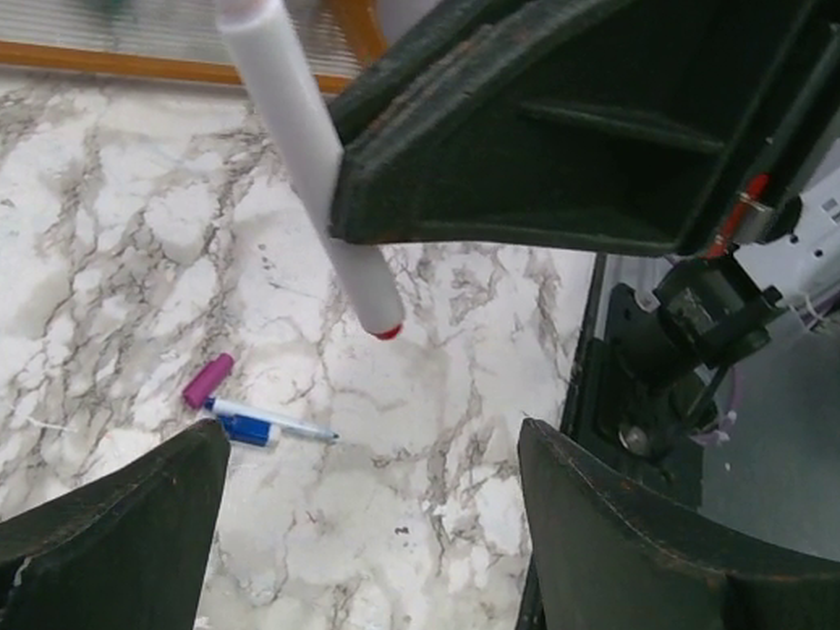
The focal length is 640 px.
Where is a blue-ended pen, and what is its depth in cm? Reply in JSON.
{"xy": [246, 431], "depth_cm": 38.2}
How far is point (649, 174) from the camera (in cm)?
13.2
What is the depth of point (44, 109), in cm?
45.6
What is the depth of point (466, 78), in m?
0.097
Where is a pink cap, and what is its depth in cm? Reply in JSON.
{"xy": [207, 379], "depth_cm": 38.9}
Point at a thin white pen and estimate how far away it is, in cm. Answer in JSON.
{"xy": [254, 23], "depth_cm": 7.8}
